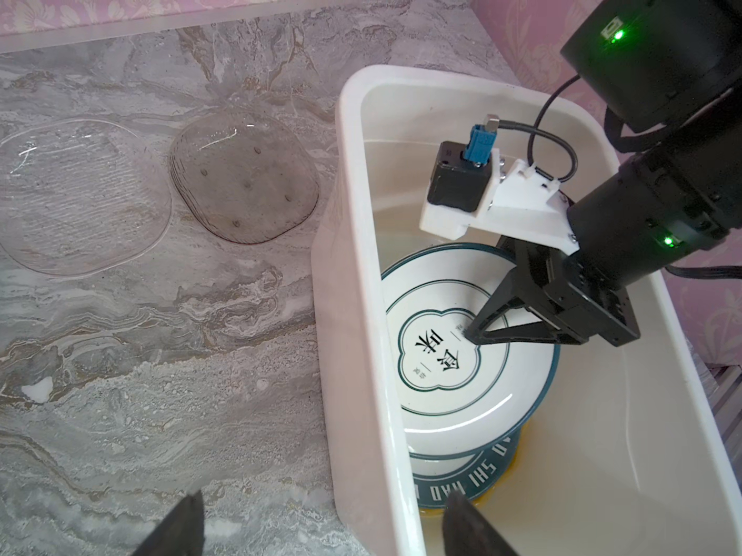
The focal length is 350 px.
> How deep is the cream plate near column 470, row 391 relative to the fingertips, in the gripper's pointing direction?
Roughly 0.182 metres.
> Is the cream plate near column 470, row 391 located on the left relative to the gripper in this image? Reply YES or NO.
NO.
